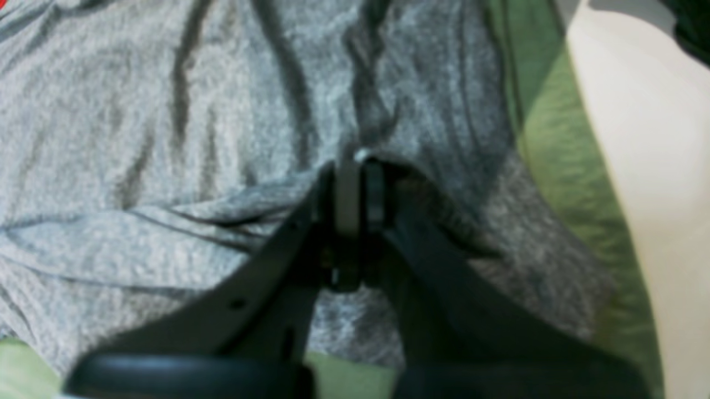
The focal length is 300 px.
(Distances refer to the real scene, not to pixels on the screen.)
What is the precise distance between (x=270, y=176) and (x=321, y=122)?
0.128ft

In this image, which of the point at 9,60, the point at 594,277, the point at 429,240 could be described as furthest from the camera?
the point at 9,60

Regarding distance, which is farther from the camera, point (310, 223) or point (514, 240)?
point (514, 240)

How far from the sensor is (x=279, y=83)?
167 mm

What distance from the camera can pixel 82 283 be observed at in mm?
149

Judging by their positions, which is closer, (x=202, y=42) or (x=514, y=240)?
(x=514, y=240)

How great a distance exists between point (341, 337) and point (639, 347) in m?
0.112

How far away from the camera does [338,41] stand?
15.8 centimetres

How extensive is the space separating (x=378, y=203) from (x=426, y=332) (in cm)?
3.9

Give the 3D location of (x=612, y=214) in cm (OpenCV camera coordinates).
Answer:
(10.6, 0.6, 12.4)

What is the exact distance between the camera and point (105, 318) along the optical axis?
14.1cm

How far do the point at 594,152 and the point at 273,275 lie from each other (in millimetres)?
144

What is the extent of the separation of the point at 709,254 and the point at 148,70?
30.5 cm

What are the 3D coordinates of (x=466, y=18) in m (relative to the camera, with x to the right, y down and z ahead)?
(0.056, -0.093, 0.154)

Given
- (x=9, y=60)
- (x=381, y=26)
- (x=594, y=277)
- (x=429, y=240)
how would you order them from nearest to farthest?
(x=429, y=240)
(x=594, y=277)
(x=381, y=26)
(x=9, y=60)

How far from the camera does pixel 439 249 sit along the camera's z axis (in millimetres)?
74

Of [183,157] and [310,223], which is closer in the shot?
[310,223]

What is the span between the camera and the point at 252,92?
0.178 meters

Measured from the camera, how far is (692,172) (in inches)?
4.85

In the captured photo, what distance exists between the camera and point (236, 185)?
0.540ft

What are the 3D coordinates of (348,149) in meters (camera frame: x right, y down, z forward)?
(-0.004, -0.024, 0.147)

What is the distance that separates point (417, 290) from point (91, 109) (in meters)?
0.247

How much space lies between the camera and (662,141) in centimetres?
12.8
